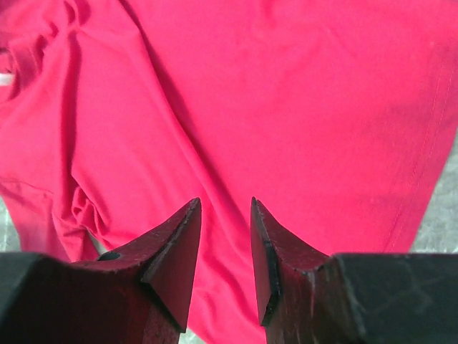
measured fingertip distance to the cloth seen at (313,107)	13.6 centimetres.
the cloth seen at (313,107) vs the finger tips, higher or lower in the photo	Higher.
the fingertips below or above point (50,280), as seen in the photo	Above.
